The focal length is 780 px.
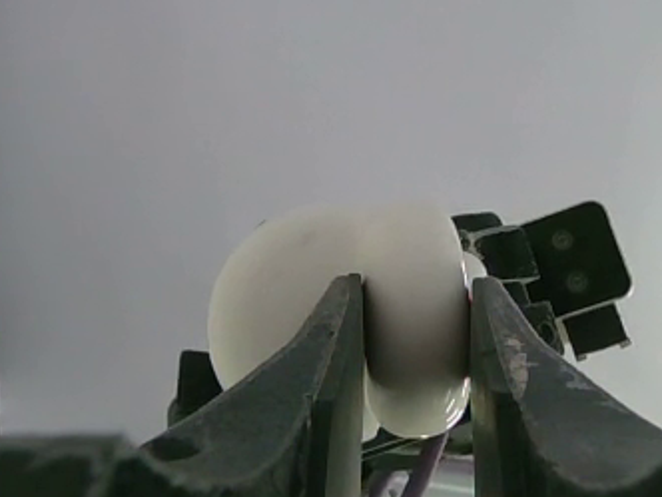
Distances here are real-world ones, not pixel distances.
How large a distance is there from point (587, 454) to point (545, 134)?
0.796 m

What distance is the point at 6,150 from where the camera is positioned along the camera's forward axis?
72.0 centimetres

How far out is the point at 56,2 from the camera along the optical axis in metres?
0.684

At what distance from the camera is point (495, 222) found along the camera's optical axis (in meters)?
0.286

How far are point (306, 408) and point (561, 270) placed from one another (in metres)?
0.241

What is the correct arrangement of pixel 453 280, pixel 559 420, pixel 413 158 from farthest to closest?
pixel 413 158, pixel 453 280, pixel 559 420

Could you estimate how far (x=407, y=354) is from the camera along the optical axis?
0.141m

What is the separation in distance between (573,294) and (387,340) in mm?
187

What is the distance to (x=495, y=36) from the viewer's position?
77.2 cm

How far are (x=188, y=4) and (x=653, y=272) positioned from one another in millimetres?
615

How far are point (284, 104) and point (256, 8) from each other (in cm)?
9.4

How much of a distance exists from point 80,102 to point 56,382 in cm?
28.0

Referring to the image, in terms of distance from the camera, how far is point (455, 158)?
0.811m

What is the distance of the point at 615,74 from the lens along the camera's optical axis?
0.814m

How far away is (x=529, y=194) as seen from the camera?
844 mm

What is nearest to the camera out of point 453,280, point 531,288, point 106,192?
point 453,280

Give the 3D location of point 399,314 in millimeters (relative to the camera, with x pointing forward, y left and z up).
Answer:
(141, -13, -12)

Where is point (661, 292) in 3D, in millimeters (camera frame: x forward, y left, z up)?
(929, -409, -55)

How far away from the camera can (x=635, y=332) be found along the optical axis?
0.942m

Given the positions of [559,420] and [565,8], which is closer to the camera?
[559,420]

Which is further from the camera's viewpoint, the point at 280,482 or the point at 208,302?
the point at 208,302

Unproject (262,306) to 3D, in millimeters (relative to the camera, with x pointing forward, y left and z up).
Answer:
(161, 13, -11)

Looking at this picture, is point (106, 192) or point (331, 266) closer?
point (331, 266)
